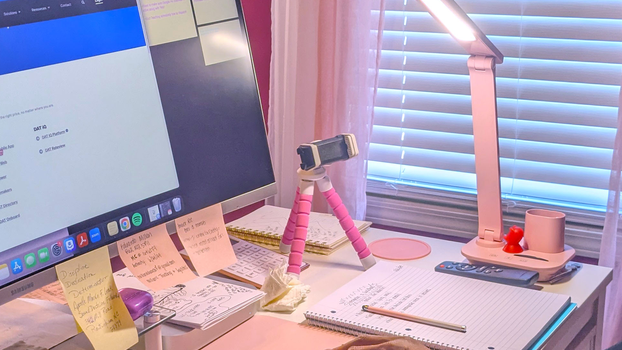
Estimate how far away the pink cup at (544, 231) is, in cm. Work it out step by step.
Edges: (544, 209), (544, 253)
Physical size across the view: about 8.0 cm
Size in pixels = 253 - 209 = 44 px
Focal length: about 860 px
Depth = focal length * physical size / size in pixels = 860 * 8.0 / 44 = 156.4 cm
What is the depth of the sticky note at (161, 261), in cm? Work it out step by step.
Edges: (137, 233), (170, 287)
Physical size across the view: about 8.3 cm
Size in pixels = sqrt((170 - 137)^2 + (287 - 233)^2) = 63 px
Depth = focal length * physical size / size in pixels = 860 * 8.3 / 63 = 113.3 cm
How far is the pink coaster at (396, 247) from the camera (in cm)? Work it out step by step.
Edges: (370, 249), (430, 249)
Physical size across the view: about 11.7 cm
Size in pixels = 430 - 370 = 60 px
Depth = focal length * physical size / size in pixels = 860 * 11.7 / 60 = 167.7 cm
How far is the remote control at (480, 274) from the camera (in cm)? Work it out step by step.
Edges: (436, 265), (537, 280)
Physical size across the view: about 17.6 cm
Size in pixels = sqrt((537 - 436)^2 + (280 - 265)^2) = 102 px
Depth = focal length * physical size / size in pixels = 860 * 17.6 / 102 = 148.4 cm
